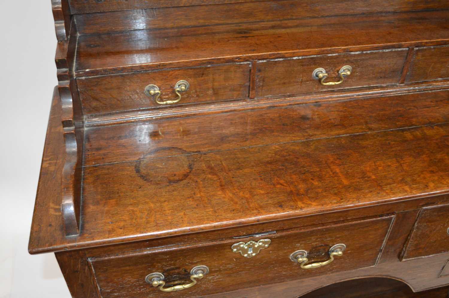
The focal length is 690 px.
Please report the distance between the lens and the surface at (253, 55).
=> about 1.27 metres
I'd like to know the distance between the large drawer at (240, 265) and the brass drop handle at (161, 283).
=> about 0.15 metres
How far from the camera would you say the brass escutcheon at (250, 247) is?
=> about 1.21 metres
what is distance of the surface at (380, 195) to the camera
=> about 1.16 metres
